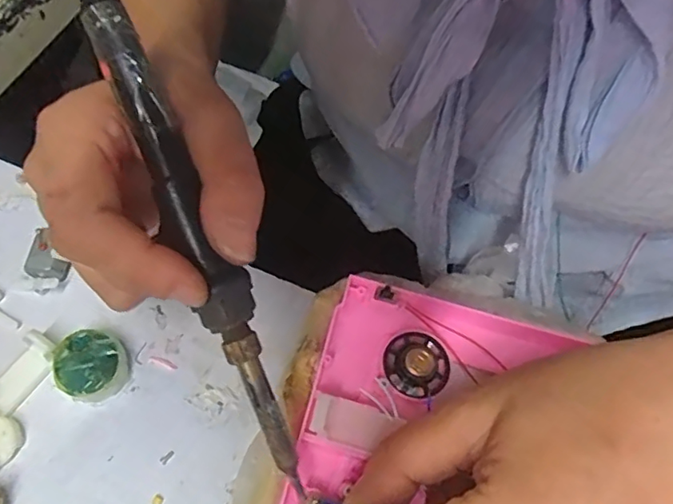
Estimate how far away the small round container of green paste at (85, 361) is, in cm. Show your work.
Edge pixels: (51, 365), (129, 365)
Physical size ≈ 3.8 cm
Size in the image = 129 - 51 = 78 px
Focal length ≈ 550 px
Distance from the camera = focal length * physical size / size in the image = 550 * 3.8 / 78 = 26.8 cm
